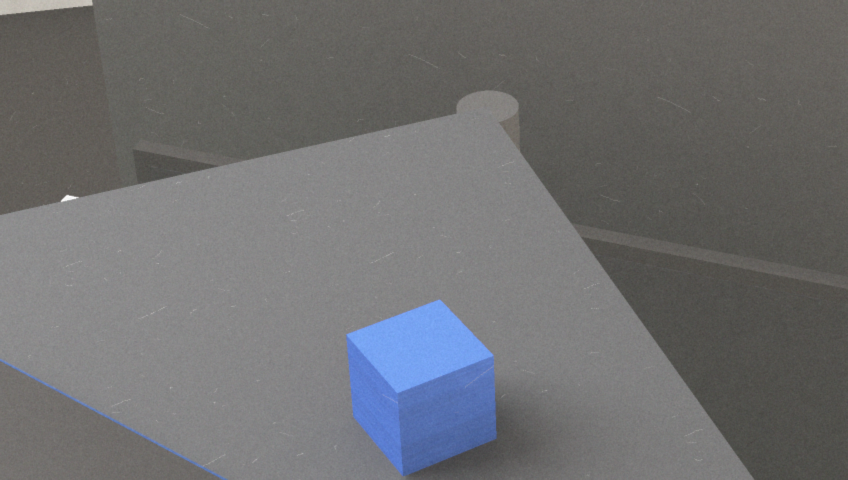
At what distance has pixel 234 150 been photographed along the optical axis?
3.888ft

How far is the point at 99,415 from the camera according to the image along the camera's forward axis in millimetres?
544

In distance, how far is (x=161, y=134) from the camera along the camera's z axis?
1201mm

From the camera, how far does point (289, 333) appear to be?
1.912 ft

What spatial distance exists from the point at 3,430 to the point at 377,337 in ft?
0.337

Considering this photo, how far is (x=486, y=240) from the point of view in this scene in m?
0.615

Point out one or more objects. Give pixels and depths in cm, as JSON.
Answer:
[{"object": "block", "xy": [422, 386], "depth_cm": 51.8}]

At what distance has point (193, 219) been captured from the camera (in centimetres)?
63.2

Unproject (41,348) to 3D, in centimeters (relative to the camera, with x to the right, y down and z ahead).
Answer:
(-10.9, 3.1, 58.2)

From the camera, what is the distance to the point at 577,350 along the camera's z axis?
1.871ft

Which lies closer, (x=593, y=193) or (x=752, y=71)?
(x=752, y=71)

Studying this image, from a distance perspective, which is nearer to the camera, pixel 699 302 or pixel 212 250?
pixel 212 250

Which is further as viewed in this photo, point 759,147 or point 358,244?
point 759,147

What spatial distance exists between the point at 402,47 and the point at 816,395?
32.5 centimetres

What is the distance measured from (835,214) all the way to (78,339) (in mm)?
558

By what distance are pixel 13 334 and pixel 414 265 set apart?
0.389ft

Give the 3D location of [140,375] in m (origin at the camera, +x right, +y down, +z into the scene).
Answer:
(-0.079, 0.038, 0.570)

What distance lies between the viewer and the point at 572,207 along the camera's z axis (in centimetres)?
111.1
